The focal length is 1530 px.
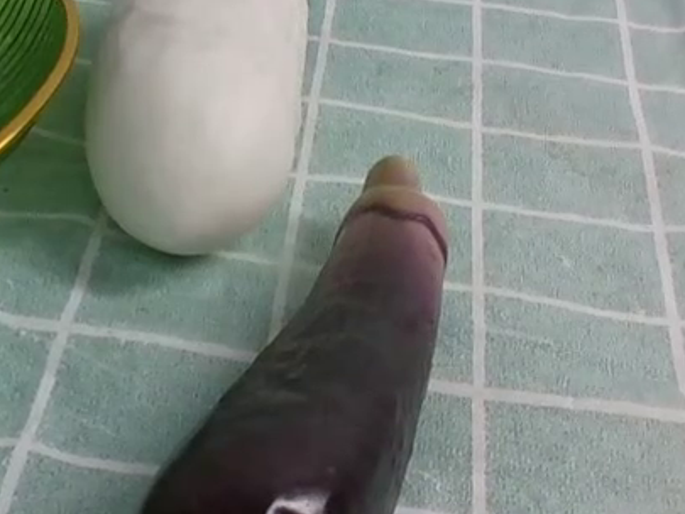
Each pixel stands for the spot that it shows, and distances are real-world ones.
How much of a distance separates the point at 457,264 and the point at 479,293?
0.042 ft

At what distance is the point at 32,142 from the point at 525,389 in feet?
0.481

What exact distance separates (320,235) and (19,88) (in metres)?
0.085

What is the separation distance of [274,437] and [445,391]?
0.096 m

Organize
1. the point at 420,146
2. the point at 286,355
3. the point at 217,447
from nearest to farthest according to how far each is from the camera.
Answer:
the point at 217,447 < the point at 286,355 < the point at 420,146

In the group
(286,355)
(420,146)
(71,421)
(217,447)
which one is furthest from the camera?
(420,146)

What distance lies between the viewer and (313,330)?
308 millimetres

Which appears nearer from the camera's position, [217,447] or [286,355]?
[217,447]

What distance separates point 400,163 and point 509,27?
0.129m

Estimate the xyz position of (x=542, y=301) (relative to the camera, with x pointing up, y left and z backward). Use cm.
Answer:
(-1.1, -4.9, -38.4)

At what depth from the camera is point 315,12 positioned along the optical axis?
495 mm

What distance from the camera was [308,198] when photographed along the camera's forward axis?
1.335ft

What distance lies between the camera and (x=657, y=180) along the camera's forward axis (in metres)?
0.439

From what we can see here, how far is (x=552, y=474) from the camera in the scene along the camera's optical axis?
0.335m

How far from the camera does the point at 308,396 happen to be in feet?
0.910

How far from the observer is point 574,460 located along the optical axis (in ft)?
1.112

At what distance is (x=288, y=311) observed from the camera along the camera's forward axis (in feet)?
1.204

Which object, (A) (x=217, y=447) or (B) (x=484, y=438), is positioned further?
(B) (x=484, y=438)

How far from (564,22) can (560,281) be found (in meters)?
0.147

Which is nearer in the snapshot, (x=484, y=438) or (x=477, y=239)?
(x=484, y=438)

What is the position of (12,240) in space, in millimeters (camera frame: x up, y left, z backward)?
(4, 81, -371)

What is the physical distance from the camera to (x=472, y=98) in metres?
0.464

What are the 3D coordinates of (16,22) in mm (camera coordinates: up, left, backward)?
(64, 89, -411)
